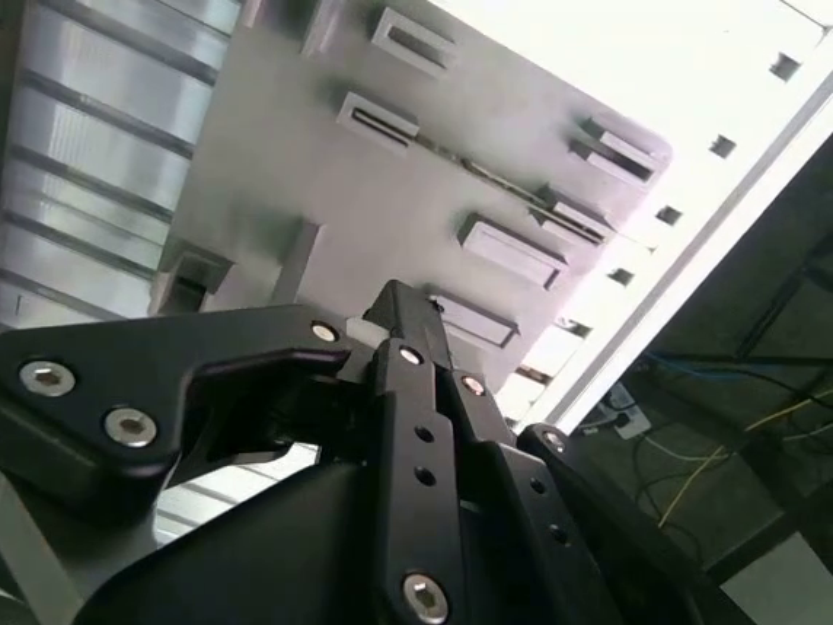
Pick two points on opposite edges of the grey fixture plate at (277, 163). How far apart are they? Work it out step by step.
Actual span ~ 21.5 cm
Edges: (218, 84), (572, 292)
Span in the image = sqrt((572 - 218)**2 + (292 - 84)**2) = 411 px
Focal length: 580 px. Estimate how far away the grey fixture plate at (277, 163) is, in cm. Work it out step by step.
Distance from the camera = focal length * actual span / span in the image = 580 * 21.5 / 411 = 30.3 cm
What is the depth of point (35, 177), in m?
0.31
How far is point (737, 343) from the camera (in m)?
1.24
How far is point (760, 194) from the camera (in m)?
0.30
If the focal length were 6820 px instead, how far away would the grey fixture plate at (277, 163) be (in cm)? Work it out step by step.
Distance from the camera = focal length * actual span / span in the image = 6820 * 21.5 / 411 = 356.8 cm
